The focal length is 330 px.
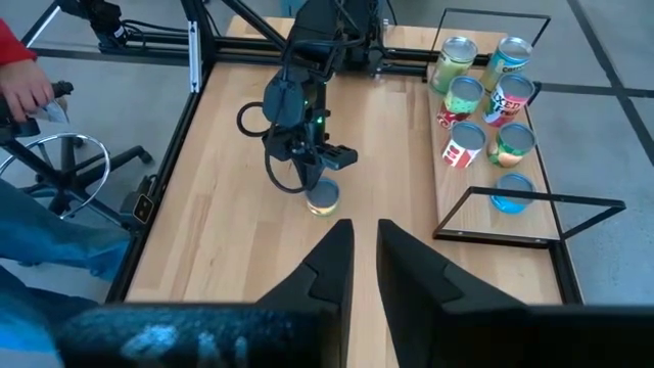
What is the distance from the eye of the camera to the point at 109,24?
76.5 cm

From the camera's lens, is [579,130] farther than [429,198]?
Yes

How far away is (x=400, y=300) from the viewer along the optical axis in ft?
0.26

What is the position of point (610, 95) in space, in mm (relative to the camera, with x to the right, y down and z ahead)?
(1767, -534, 2032)

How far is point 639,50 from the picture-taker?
2.26m

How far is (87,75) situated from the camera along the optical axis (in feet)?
6.37

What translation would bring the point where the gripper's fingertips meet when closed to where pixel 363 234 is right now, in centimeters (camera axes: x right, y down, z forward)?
(5.7, 7.7, 49.0)

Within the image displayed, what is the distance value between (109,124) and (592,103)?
278.9 centimetres

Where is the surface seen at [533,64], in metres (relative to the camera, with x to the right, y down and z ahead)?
(1.389, -0.780, 2.191)

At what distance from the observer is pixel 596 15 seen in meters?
2.49

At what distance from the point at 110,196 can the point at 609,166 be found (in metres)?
2.53

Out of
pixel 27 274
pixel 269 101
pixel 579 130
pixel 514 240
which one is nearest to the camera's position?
pixel 269 101

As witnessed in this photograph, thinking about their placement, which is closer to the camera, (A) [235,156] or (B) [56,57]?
(A) [235,156]

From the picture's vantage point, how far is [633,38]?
2.33 meters

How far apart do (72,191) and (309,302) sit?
168.6 cm

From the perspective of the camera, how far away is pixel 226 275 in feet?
1.83

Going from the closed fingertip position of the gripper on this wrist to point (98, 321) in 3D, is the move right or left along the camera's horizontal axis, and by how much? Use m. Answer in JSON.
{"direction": "left", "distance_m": 0.034}

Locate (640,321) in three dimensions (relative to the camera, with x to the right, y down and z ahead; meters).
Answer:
(0.032, 0.014, 0.034)

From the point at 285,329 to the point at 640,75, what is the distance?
3012 mm

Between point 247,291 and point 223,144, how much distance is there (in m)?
0.31

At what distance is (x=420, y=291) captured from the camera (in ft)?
0.22

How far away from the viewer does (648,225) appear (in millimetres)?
1574

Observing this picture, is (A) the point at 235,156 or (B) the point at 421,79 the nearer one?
(A) the point at 235,156

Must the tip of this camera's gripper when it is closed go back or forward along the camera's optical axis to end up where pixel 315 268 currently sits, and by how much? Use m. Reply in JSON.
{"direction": "back", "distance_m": 0.037}

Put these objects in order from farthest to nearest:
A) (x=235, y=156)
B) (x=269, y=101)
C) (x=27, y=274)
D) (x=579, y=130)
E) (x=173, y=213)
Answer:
(x=579, y=130) > (x=27, y=274) > (x=235, y=156) > (x=173, y=213) > (x=269, y=101)

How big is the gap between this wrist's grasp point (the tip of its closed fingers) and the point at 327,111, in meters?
0.46

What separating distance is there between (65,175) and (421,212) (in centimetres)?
147.8
